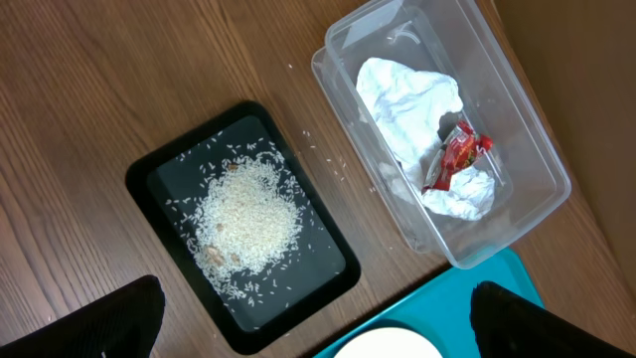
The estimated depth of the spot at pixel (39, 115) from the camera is 15.3 inches.
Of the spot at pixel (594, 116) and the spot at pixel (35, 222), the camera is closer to the spot at pixel (35, 222).
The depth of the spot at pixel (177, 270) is 16.1 inches.
